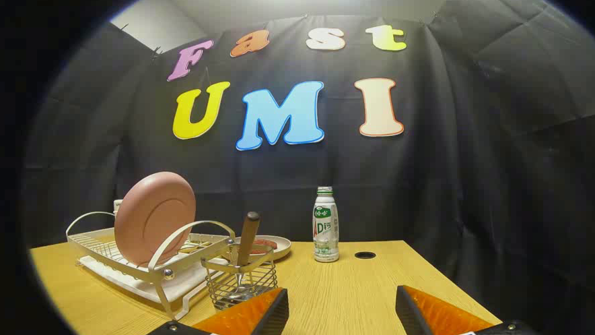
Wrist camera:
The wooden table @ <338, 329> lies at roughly 18.0 centimetres from the camera.
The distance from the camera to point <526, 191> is 33.9 centimetres.
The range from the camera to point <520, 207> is 35.0 centimetres.
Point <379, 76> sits 78.8 centimetres from the camera.
